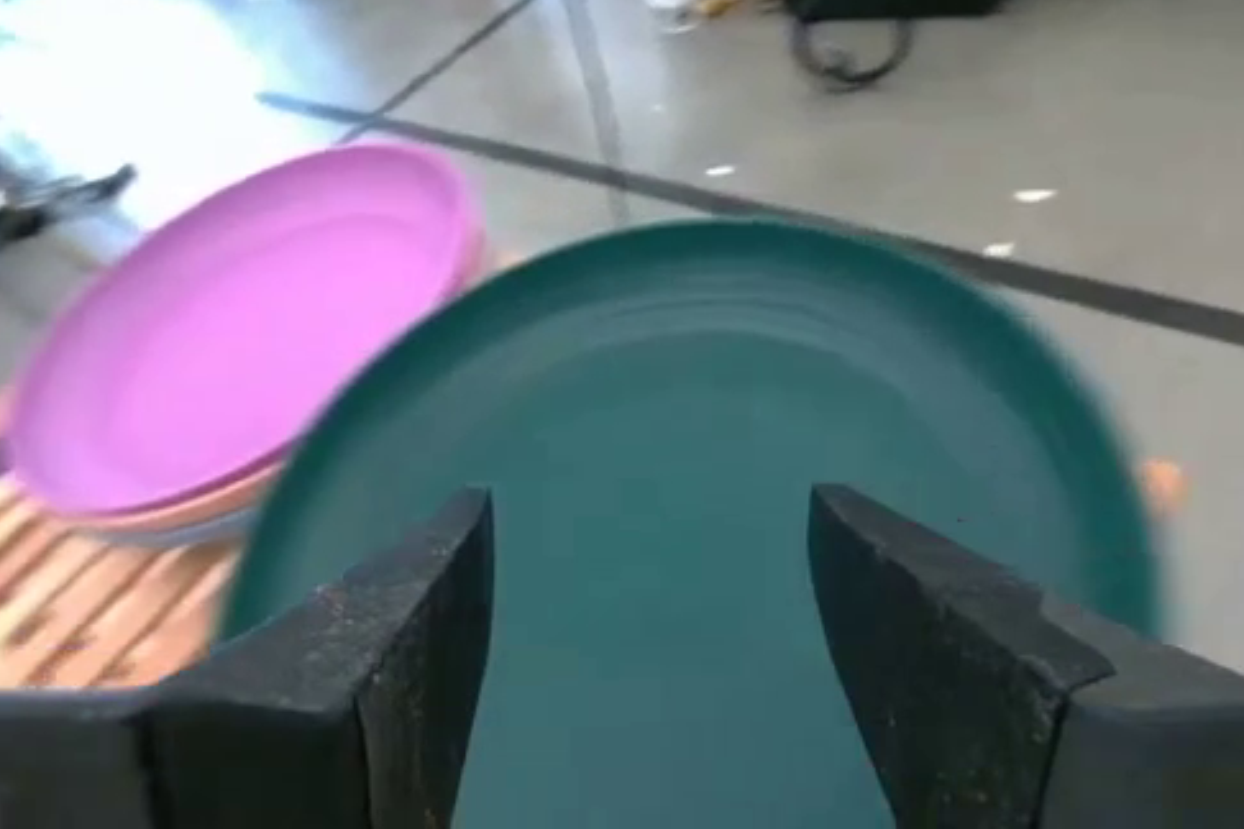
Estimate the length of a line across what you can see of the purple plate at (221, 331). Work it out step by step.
True size ~ 19.9 cm
Opposite edges: (42, 498), (426, 152)
Size in the image = sqrt((426 - 42)**2 + (498 - 152)**2) = 517 px
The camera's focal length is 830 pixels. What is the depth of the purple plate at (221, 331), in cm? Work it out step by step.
Distance = focal length * true size / size in the image = 830 * 19.9 / 517 = 31.9 cm
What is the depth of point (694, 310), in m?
0.25
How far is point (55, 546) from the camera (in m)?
0.34
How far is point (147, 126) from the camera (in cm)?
312.6
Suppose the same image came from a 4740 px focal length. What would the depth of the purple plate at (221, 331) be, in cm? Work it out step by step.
Distance = focal length * true size / size in the image = 4740 * 19.9 / 517 = 182.4 cm
